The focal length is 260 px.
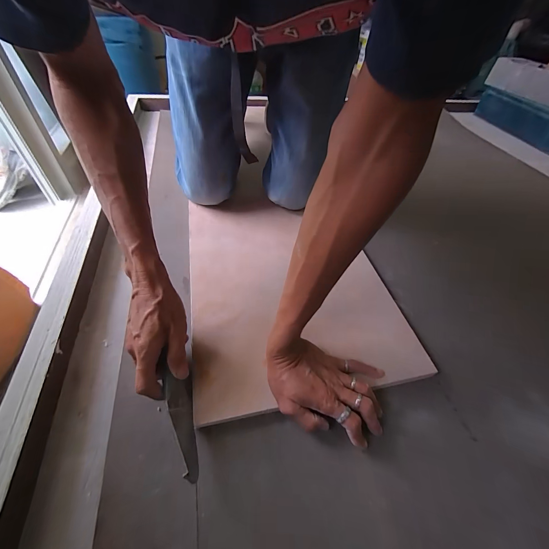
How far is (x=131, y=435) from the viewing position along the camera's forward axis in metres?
0.314

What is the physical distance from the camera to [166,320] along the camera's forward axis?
1.017 feet

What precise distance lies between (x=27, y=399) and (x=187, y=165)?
1.410ft

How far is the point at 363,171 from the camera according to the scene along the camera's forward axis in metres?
0.200

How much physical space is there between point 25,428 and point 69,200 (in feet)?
4.037

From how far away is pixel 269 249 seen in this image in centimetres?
51.9

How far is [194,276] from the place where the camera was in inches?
18.10

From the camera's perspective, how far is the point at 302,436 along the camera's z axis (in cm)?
32.9

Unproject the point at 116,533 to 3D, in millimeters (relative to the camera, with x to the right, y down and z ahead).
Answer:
(-156, 255, 260)

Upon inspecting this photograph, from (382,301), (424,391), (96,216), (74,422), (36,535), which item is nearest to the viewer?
(36,535)

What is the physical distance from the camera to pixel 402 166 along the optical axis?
19.8cm

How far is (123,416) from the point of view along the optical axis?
32.4 cm

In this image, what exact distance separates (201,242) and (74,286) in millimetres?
215

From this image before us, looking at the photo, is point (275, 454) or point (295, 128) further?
point (295, 128)

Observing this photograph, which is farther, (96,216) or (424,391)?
(96,216)

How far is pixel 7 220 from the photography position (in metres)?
1.426

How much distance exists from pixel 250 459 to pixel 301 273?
0.230m

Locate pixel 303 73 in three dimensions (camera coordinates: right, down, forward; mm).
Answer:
(47, -323, 425)

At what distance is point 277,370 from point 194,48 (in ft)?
1.591

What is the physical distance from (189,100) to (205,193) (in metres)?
0.157

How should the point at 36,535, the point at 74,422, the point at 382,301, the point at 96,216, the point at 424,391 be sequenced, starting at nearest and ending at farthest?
the point at 36,535
the point at 74,422
the point at 424,391
the point at 382,301
the point at 96,216

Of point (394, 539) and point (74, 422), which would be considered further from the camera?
point (74, 422)

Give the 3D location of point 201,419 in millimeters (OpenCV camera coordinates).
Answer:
(-88, 175, 318)
